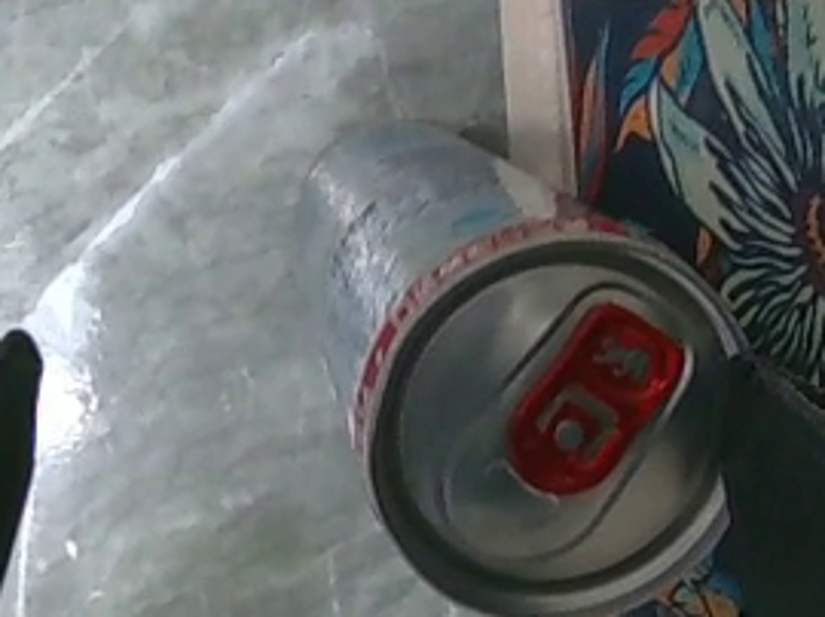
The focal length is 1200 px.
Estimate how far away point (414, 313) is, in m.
0.14
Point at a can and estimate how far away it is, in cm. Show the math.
Pixel: (533, 358)
Edge pixels: (346, 418), (717, 294)
Size in the image = sqrt((717 - 346)^2 + (418 - 294)^2) = 391 px
Physical size: about 4.9 cm
Distance = focal length * physical size / size in the image = 1200 * 4.9 / 391 = 15.0 cm
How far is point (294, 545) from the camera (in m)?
0.29
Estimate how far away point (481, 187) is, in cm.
17.0
